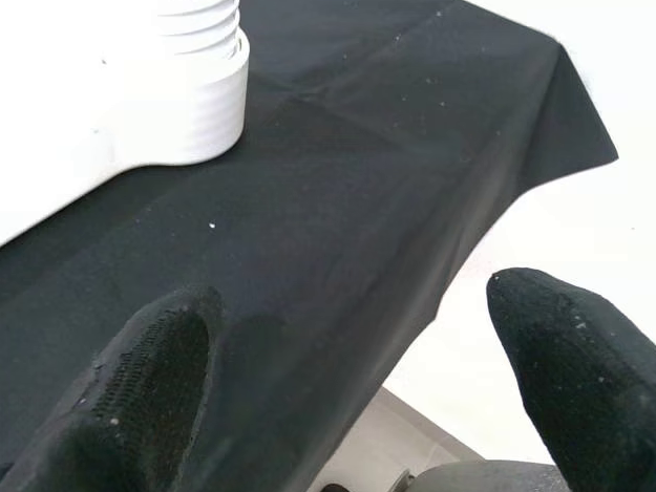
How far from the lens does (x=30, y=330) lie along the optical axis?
0.524 ft

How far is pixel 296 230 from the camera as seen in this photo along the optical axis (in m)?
0.214

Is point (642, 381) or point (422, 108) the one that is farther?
point (422, 108)

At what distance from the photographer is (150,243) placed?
19.2 cm

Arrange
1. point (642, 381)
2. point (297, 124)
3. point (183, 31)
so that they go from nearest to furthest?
1. point (642, 381)
2. point (183, 31)
3. point (297, 124)

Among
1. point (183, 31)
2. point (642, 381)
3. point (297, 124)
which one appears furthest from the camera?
point (297, 124)

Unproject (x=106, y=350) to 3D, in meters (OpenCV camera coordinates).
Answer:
(-0.037, 0.017, 0.073)

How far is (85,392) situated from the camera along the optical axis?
0.213ft

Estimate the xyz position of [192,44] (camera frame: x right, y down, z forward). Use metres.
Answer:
(-0.052, -0.078, 0.169)

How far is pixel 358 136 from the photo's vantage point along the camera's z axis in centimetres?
26.7

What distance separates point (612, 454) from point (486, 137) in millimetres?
266

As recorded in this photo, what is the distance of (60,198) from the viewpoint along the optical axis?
0.186 meters

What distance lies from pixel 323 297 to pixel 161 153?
10.5 cm

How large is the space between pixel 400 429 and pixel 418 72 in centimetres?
72.8

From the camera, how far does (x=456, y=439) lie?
2.835 ft

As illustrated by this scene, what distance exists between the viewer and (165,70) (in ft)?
0.571

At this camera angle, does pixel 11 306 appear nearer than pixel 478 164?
Yes

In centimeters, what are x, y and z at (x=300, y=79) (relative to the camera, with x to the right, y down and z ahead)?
(-1.8, -11.2, 29.3)

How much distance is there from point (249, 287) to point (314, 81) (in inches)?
6.62

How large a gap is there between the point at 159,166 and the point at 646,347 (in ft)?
0.694

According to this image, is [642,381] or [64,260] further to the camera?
[64,260]

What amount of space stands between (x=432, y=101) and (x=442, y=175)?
0.252 ft

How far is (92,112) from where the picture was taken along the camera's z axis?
0.176 metres
